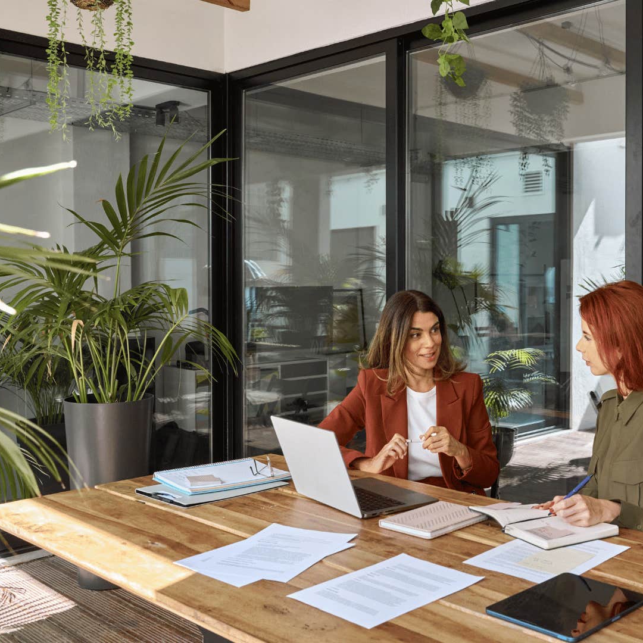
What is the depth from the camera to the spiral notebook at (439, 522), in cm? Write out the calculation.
Edges: (379, 524), (486, 516)
Actual size across the view ≈ 26.1 cm
Size in the image = √((486 - 379)² + (524 - 516)²) = 107 px
Focal length ≈ 870 px
Distance from the camera = focal length · actual size / size in the image = 870 · 26.1 / 107 = 212.2 cm
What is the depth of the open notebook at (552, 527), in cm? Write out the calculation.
Edges: (471, 506), (607, 537)
Actual size across the view ≈ 32.4 cm
Size in the image = √((607 - 471)² + (537 - 506)²) = 139 px
Distance from the camera = focal length · actual size / size in the image = 870 · 32.4 / 139 = 202.8 cm
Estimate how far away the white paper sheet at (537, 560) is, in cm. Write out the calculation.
Edges: (465, 560), (605, 561)
Actual size across the view ≈ 29.6 cm
Size in the image = √((605 - 465)² + (561 - 560)²) = 140 px
Distance from the camera = focal length · actual size / size in the image = 870 · 29.6 / 140 = 183.9 cm
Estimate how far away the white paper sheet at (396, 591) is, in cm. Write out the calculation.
Edges: (287, 596), (482, 578)
Actual size across the view ≈ 36.9 cm
Size in the image = √((482 - 287)² + (596 - 578)²) = 196 px
Distance from the camera = focal length · actual size / size in the image = 870 · 36.9 / 196 = 163.8 cm
